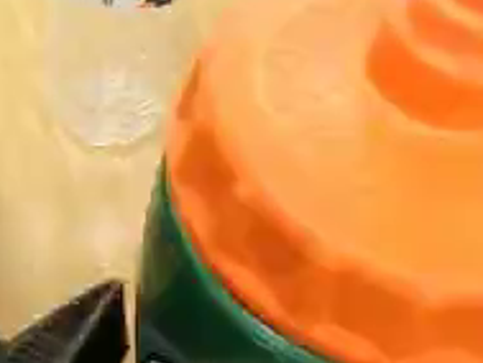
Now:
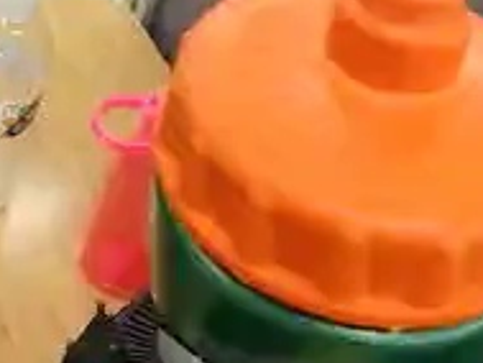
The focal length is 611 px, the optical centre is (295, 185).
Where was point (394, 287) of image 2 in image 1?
moved
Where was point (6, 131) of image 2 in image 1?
out of view
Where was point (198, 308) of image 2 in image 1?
on the gripper
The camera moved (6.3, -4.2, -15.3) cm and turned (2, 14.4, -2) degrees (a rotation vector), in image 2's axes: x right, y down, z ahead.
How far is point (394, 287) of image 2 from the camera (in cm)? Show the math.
Match in image 1: it moved, so can't triangulate
Depth ≈ 7.6 cm
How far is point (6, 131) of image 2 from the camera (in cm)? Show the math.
Match in image 1: out of view, so can't triangulate
Depth ≈ 39.6 cm
